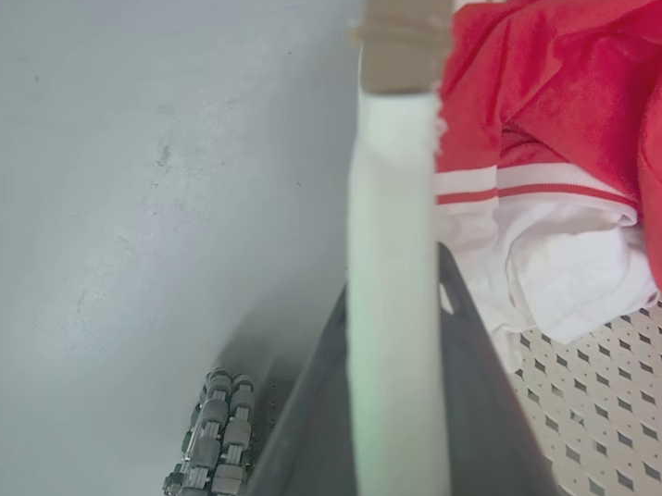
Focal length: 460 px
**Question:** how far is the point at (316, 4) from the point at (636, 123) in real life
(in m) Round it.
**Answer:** 0.32 m.

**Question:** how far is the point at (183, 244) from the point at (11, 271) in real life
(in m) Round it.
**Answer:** 0.15 m.

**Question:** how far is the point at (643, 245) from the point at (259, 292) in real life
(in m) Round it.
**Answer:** 0.38 m.

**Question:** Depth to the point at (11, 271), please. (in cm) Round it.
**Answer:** 47 cm.

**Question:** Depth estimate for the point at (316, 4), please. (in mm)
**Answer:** 394 mm.

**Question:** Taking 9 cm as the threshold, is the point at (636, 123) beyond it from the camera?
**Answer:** Yes.

